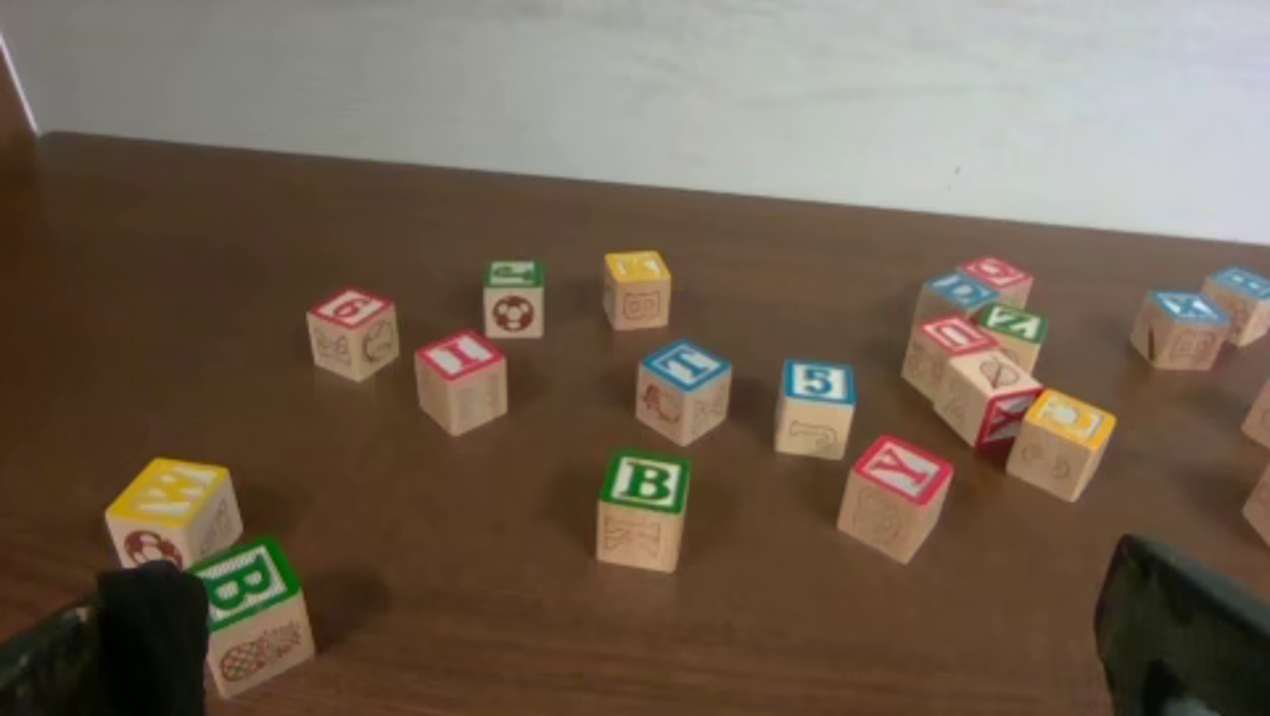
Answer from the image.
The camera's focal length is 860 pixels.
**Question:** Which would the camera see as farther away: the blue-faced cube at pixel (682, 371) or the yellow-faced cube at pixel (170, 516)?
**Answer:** the blue-faced cube

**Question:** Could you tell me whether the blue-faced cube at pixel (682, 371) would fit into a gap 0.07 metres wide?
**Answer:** yep

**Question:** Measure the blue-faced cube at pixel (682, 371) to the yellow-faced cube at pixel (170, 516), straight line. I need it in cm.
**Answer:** 20.2 centimetres

